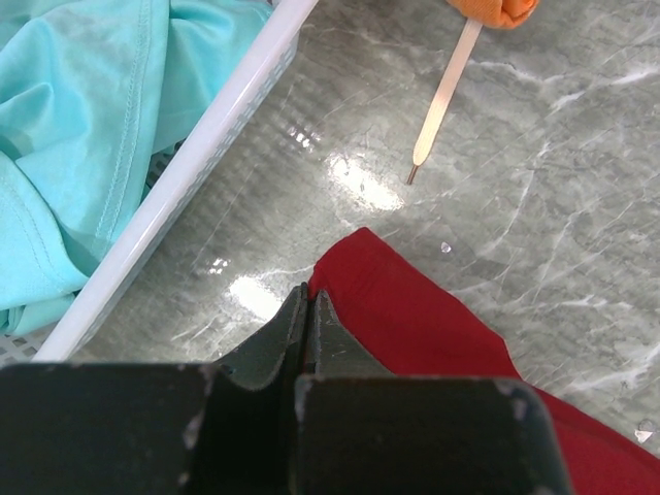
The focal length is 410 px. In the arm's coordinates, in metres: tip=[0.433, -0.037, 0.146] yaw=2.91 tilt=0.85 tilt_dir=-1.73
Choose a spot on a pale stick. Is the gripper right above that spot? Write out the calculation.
Pale stick: at (443, 93)
Where the gripper would land: (338, 269)
Offset right in the picture ≈ 0.069 m
Offset up in the picture ≈ 0.117 m
Picture right, in the arm's axes = (cos(yaw), sin(yaw)) = (cos(2.91), sin(2.91)) = (-0.973, 0.230)
Picture up, in the arm's axes = (-sin(yaw), cos(yaw)) = (-0.230, -0.973)
Move = offset right × picture right + offset up × picture up = 0.069 × (-0.973, 0.230) + 0.117 × (-0.230, -0.973) = (-0.094, -0.098) m
Goal = tip + move = (0.433, -0.037) + (-0.094, -0.098) = (0.339, -0.135) m
Distance to move = √((-0.094)² + (-0.098)²) = 0.136 m
Lined up (within 0.02 m)? 0.136 ≥ 0.02, so no
